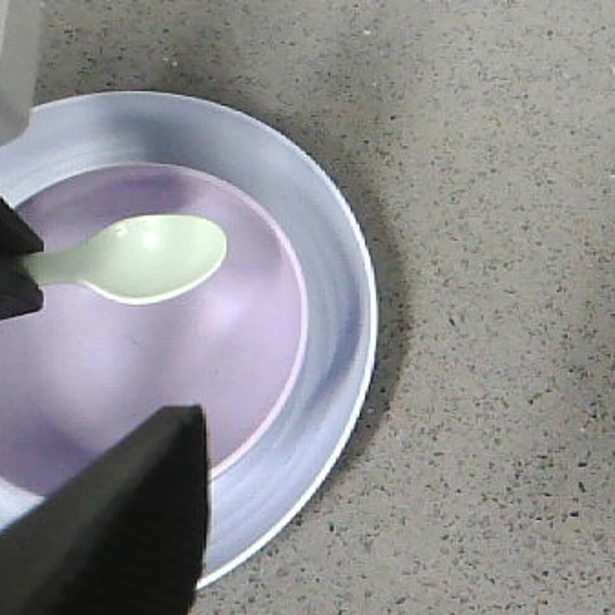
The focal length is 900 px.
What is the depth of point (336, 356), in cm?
36.3
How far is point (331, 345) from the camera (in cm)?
36.4
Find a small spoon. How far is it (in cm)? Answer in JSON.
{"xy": [145, 260], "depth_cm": 32.5}
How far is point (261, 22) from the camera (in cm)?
45.8
